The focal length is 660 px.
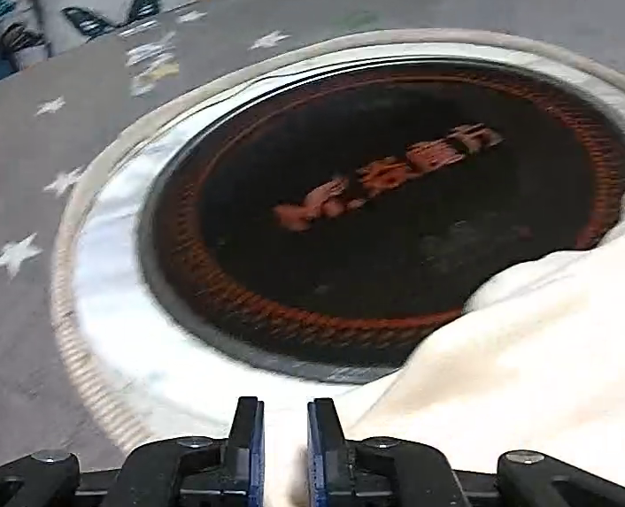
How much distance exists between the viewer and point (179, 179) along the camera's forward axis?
1.061 feet

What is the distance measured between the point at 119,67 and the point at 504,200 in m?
0.311

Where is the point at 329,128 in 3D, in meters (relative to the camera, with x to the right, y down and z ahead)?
(0.009, -0.064, 0.336)

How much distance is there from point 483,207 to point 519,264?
3.8cm

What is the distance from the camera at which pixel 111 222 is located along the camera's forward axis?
30.5 centimetres

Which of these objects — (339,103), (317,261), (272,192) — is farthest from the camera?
(339,103)

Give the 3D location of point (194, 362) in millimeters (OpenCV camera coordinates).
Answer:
(-42, 39, 228)

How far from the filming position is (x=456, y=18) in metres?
0.415

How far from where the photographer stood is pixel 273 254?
0.876 feet

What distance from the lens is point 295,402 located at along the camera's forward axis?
0.208m

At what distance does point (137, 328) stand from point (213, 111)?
0.552 ft

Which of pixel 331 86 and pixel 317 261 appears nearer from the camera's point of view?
pixel 317 261

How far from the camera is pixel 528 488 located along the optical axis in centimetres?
8.5

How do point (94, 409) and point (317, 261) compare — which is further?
point (317, 261)

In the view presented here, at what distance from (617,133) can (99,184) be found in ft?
0.863

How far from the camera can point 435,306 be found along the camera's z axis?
22.9cm

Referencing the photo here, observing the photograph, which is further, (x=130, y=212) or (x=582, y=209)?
(x=130, y=212)

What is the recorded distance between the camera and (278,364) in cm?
22.2

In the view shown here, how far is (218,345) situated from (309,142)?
0.442 ft

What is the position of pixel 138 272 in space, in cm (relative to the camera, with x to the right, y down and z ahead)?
(-7.4, 0.8, 27.4)

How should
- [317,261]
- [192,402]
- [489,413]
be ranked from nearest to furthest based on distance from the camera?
[489,413] → [192,402] → [317,261]

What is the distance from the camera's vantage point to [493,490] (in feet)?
0.312
